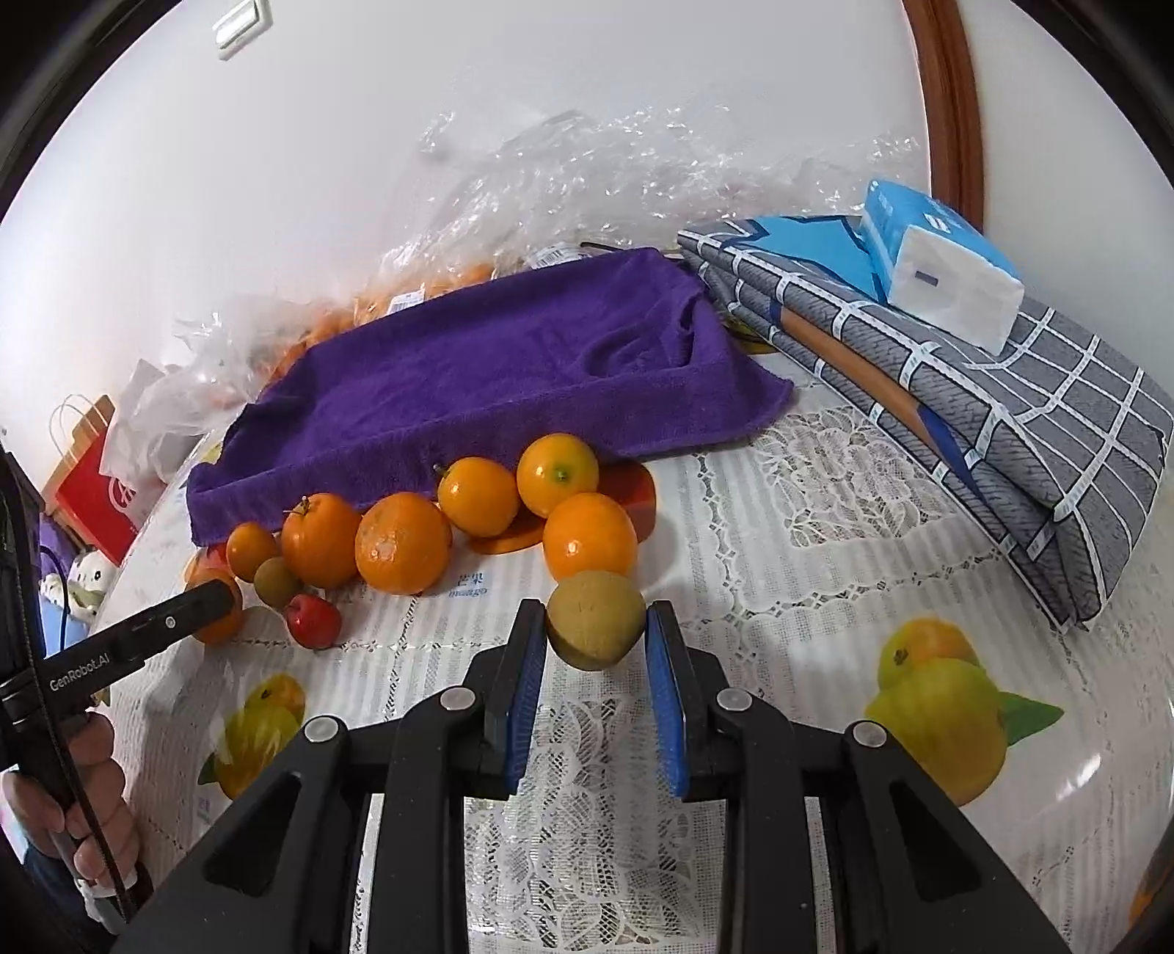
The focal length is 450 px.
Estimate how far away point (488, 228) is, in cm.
39.4
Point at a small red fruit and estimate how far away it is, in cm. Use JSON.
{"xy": [312, 621], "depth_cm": 15.1}
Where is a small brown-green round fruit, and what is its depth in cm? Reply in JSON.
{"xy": [596, 607], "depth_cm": 10.8}
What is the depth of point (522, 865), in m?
0.09
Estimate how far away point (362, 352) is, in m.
0.35
